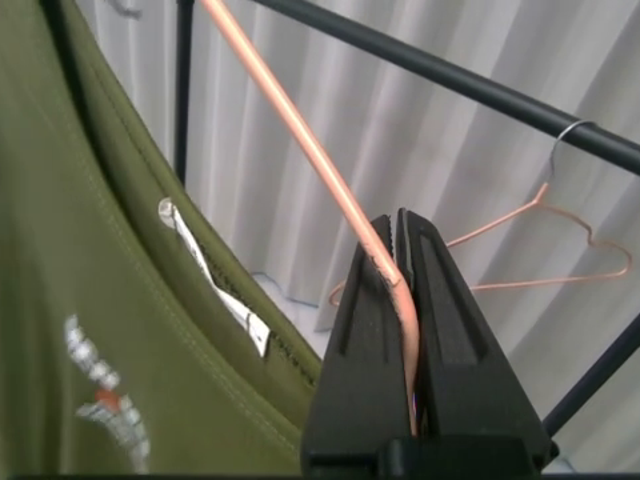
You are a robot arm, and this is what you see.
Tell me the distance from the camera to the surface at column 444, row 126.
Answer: Approx. 105.9 centimetres
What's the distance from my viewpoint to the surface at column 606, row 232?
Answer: Approx. 95.0 centimetres
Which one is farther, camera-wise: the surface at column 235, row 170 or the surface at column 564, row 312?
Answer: The surface at column 235, row 170
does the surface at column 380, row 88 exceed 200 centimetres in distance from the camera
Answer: Nope
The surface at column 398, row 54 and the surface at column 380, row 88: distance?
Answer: Approx. 69.1 centimetres
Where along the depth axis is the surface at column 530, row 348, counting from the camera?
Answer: Approx. 118.5 centimetres
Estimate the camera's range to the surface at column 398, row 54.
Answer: Approx. 46.0 centimetres
